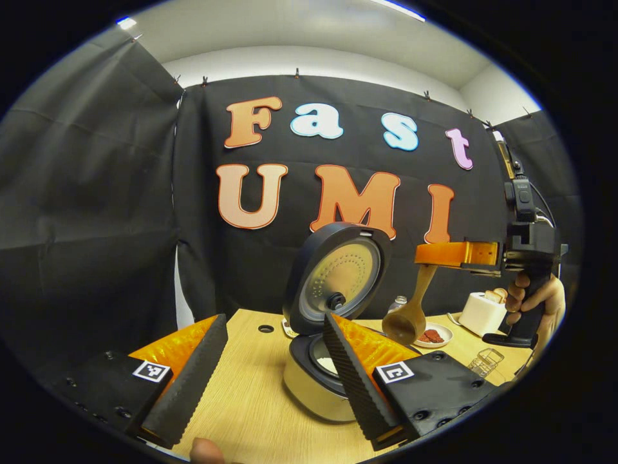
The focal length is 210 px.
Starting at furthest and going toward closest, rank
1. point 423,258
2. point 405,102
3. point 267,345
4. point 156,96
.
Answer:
point 405,102 > point 156,96 > point 267,345 > point 423,258

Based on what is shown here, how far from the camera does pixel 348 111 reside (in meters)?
0.801

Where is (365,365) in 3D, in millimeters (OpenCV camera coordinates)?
(32, 73, 79)

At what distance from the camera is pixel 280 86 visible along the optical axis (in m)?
0.801

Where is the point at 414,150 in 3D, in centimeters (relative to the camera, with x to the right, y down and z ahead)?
(51.0, -42.1, 80.1)

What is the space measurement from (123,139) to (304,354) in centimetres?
94.3

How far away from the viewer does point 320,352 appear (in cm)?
34.5

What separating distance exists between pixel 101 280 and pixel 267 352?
0.592 meters

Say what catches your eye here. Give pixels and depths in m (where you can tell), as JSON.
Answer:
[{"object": "rice cooker", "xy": [311, 380], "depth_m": 0.243}, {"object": "wire holder", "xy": [484, 362]}]

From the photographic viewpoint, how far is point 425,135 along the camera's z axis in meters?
0.800

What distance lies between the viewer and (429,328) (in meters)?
0.631

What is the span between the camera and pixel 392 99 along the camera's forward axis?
799 millimetres

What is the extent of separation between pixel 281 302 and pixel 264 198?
0.517 metres

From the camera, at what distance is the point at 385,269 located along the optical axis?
16.68 inches

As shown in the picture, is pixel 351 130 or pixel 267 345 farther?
pixel 351 130

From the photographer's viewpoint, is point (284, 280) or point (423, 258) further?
point (284, 280)

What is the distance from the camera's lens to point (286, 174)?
80.4 cm

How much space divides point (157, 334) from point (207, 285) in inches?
15.83
